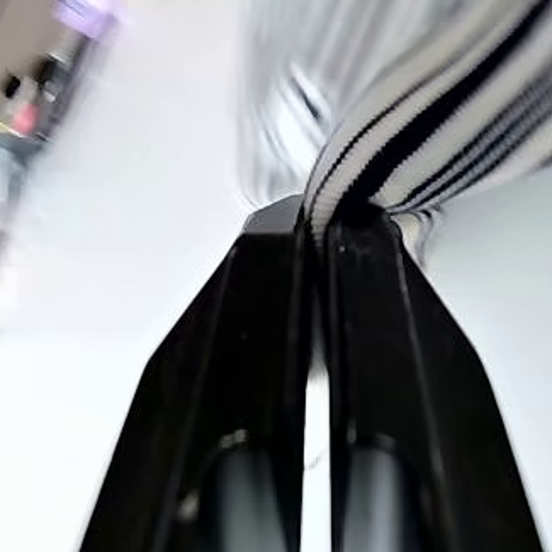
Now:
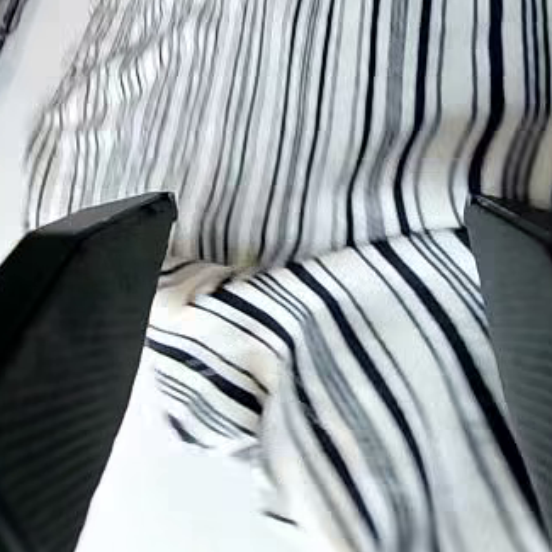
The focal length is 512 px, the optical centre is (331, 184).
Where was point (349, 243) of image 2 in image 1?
moved
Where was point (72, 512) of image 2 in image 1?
on the gripper
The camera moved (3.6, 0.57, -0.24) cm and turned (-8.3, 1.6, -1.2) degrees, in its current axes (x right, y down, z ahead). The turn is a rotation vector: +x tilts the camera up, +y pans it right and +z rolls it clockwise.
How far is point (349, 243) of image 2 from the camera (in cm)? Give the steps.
In image 1: it moved, so can't triangulate
Depth by eye ≈ 13.4 cm
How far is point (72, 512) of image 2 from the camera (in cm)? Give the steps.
In image 1: it moves with the camera, so can't triangulate
Depth by eye ≈ 6.6 cm
